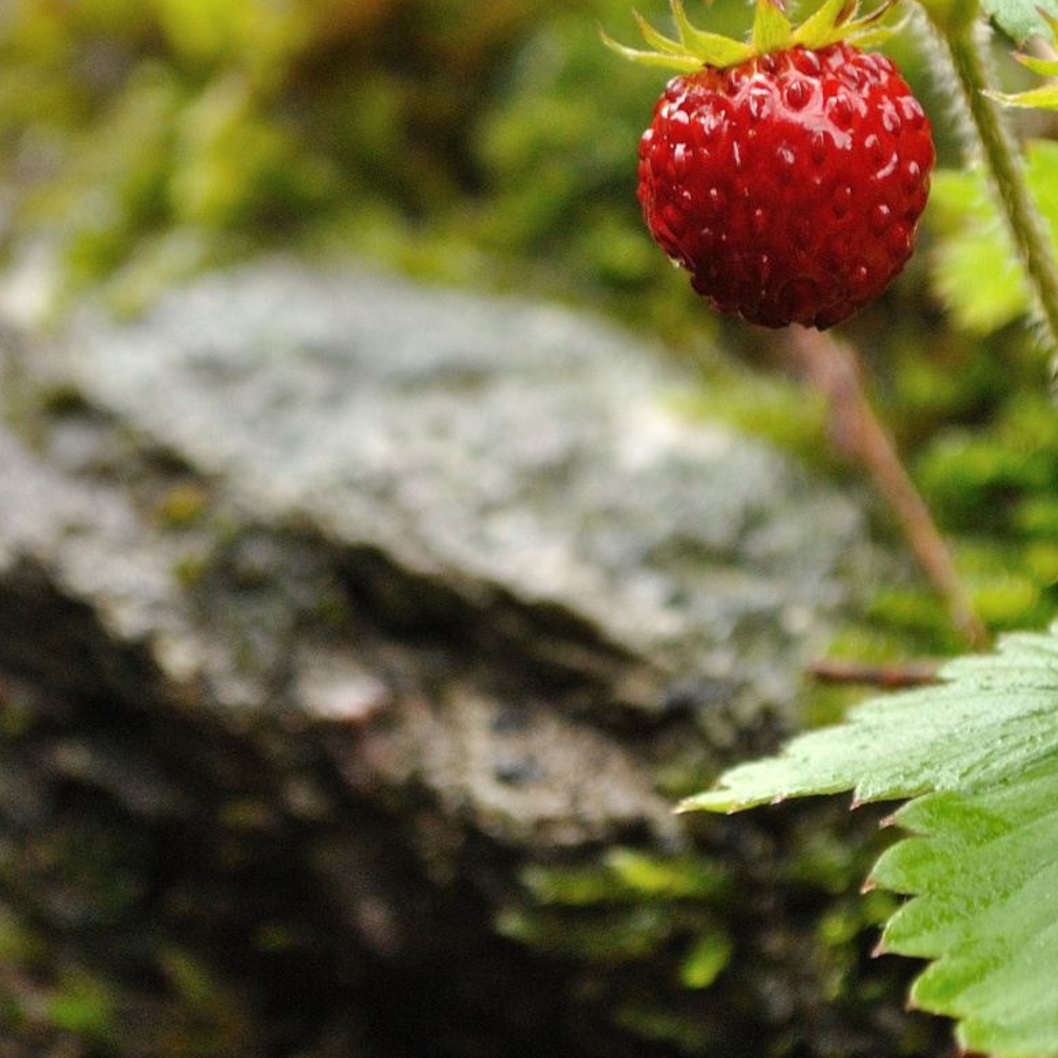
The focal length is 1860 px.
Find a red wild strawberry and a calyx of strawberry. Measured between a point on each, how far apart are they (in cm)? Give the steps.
Red wild strawberry: pixel (783, 167), depth ≈ 8.2 cm
Calyx of strawberry: pixel (762, 36), depth ≈ 8.4 cm
Offset in the image plane ≈ 0.6 cm
Depth offset = 8.4 - 8.2 = 0.2 cm
Straight-line distance = √(offset in the image plane² + depth offset²) = √(0.6² + 0.2²) = 0.6 cm
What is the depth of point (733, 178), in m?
0.083
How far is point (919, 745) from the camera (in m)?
0.084
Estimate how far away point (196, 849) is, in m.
0.129
